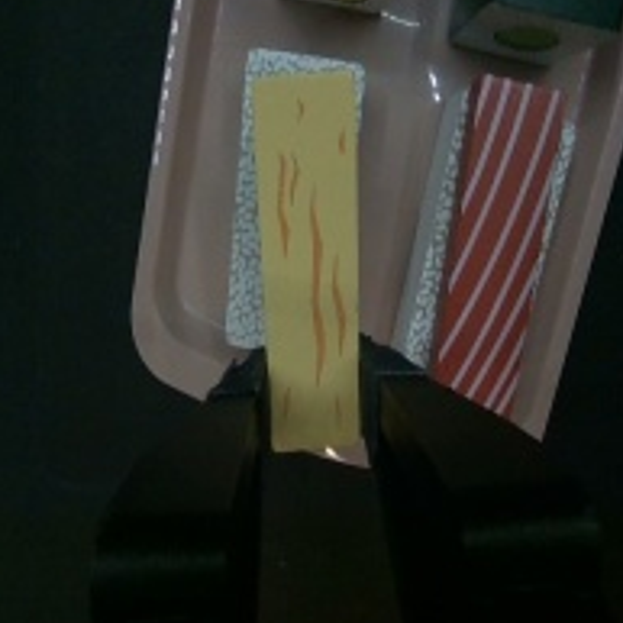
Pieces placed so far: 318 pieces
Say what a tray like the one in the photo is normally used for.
Holding or carrying items
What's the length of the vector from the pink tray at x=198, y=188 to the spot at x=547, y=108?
~0.089 m
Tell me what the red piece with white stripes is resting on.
A speckled white block
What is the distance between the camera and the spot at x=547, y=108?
0.115 m from the camera.
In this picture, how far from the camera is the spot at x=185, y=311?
Approximately 0.147 m.
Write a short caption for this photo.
A dark gripper holds a yellow strip with orange streaks over a pink tray of toy sushi pieces.
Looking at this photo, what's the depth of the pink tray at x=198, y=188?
Depth: 0.142 m.
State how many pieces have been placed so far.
So far, 318 pieces have been placed.
